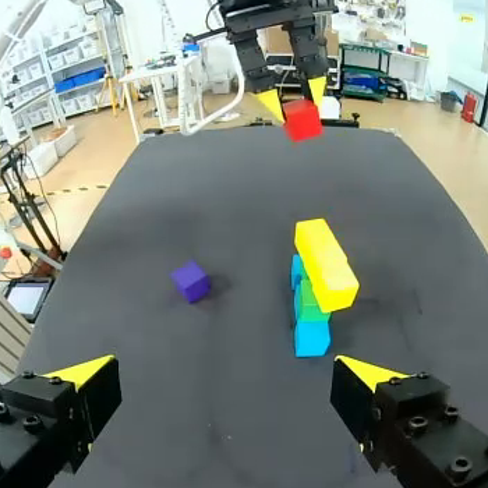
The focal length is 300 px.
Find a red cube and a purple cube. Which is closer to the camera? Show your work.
Red cube: at (303, 124), depth ≈ 24.9 cm
Purple cube: at (191, 280), depth ≈ 32.9 cm
Comparison: 24.9 < 32.9
Closer: red cube
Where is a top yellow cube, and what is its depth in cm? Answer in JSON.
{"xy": [328, 268], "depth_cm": 24.8}
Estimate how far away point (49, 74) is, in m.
3.14
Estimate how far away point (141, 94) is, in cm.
346.3
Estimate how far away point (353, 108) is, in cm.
295.2
